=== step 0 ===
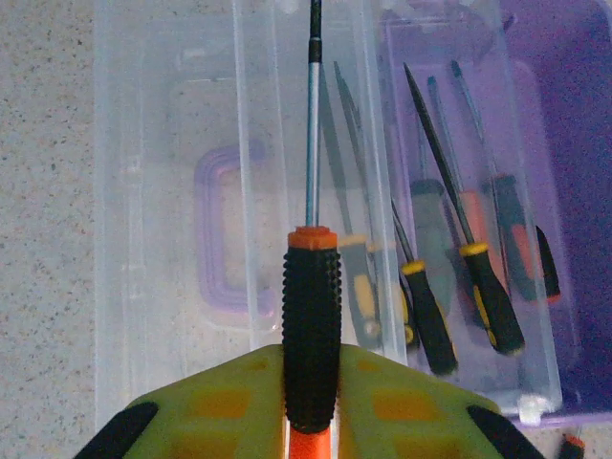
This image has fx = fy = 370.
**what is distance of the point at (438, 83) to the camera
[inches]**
12.0 inches

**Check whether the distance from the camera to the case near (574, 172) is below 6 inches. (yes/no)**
no

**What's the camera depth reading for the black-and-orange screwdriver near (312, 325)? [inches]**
3.1 inches

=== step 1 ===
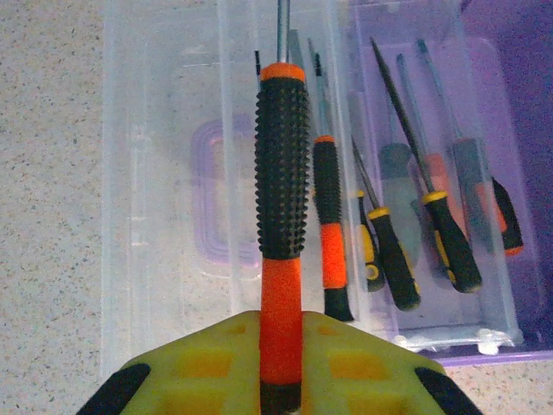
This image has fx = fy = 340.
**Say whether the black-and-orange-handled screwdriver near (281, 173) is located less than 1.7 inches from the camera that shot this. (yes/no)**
no

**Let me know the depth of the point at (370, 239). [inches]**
7.7 inches

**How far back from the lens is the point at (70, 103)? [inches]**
12.4 inches

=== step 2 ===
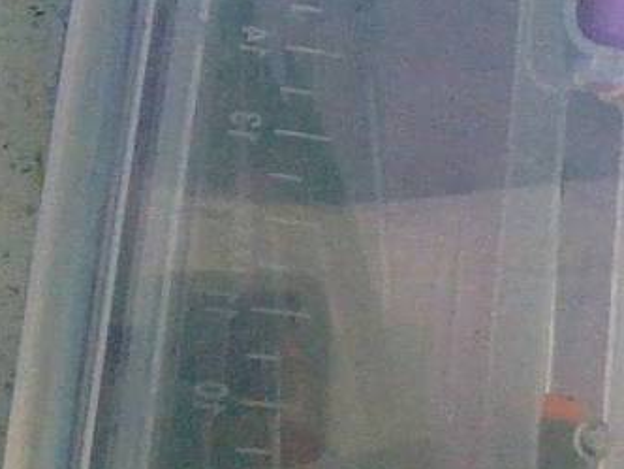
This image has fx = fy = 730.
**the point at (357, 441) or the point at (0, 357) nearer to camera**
the point at (357, 441)

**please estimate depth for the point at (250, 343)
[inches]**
3.0 inches

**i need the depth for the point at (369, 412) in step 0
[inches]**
2.4 inches

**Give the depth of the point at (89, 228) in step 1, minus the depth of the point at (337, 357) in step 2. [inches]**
8.6 inches

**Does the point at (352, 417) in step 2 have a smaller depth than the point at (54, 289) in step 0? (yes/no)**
yes

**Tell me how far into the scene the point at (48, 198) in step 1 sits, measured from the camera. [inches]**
11.8 inches

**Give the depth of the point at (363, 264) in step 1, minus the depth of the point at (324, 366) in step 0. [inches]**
3.2 inches

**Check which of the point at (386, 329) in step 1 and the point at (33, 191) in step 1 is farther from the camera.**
the point at (33, 191) in step 1

